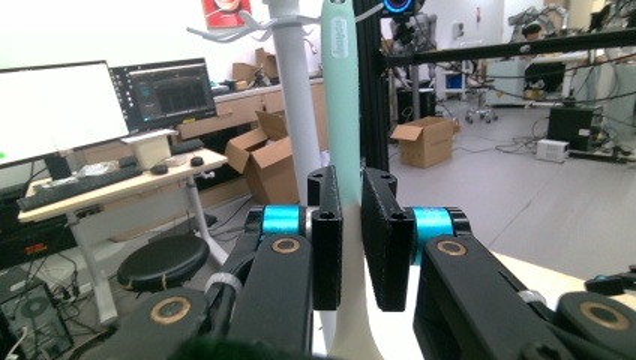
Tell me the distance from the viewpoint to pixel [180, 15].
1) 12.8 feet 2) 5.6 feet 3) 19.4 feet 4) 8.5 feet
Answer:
4) 8.5 feet
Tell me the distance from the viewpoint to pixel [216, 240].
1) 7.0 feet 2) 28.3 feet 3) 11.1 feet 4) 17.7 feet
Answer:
1) 7.0 feet
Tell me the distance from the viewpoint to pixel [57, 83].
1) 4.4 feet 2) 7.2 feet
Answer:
1) 4.4 feet
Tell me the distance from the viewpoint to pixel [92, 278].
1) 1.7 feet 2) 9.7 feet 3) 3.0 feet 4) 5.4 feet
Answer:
4) 5.4 feet
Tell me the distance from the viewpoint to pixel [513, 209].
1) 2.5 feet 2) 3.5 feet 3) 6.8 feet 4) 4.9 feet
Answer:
3) 6.8 feet
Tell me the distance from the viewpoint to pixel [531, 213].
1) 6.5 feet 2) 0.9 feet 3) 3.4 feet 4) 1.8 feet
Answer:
1) 6.5 feet
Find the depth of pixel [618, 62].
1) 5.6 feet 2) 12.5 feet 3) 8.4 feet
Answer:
3) 8.4 feet
